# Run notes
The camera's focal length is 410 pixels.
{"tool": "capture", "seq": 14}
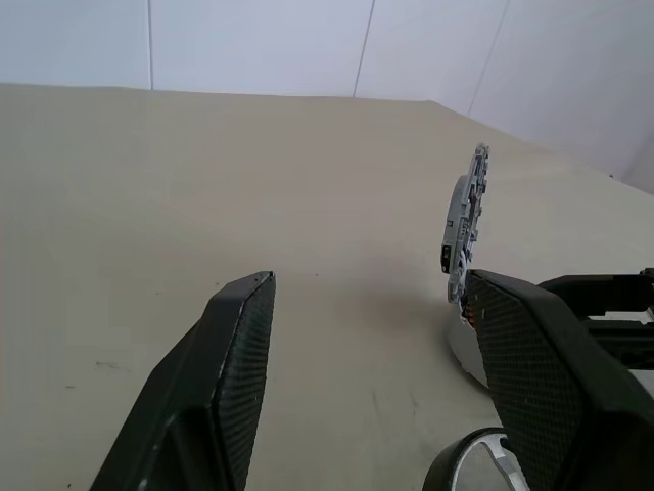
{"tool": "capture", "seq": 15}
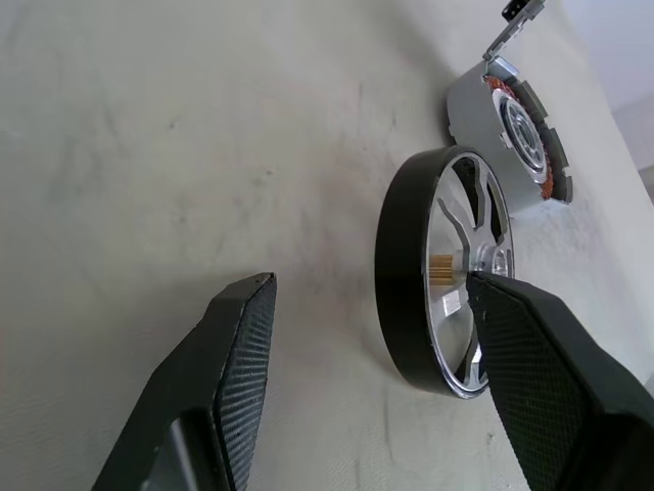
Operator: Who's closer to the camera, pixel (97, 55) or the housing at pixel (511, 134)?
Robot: pixel (97, 55)
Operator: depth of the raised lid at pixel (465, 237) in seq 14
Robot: 20.4cm
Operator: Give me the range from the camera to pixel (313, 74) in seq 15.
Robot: 15.1cm
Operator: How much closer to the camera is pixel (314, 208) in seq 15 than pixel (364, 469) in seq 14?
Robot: 3.7cm
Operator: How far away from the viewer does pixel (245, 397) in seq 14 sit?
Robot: 7.2cm
